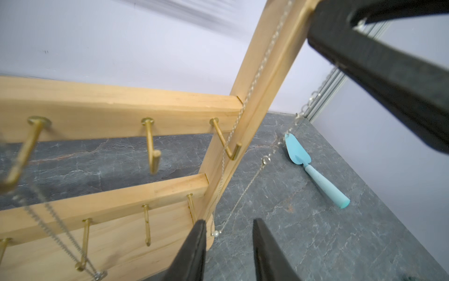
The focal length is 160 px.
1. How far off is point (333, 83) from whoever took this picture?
58.1 centimeters
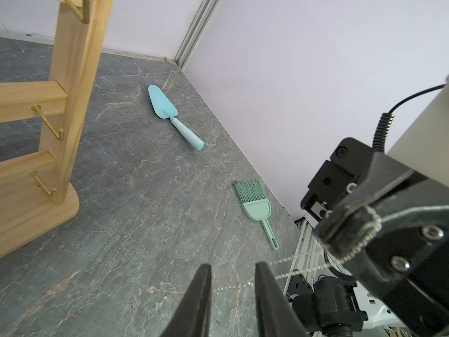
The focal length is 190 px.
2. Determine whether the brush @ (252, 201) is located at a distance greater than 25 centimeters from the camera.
yes
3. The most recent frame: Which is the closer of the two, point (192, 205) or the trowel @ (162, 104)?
point (192, 205)
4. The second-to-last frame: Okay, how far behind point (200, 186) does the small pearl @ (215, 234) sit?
5.1 centimeters
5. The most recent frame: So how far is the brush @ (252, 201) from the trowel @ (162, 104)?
34.4 centimeters
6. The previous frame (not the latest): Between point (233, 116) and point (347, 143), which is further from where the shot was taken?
point (347, 143)
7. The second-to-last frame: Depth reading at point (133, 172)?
24.5 centimeters
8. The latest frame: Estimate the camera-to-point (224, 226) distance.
43.6 centimeters
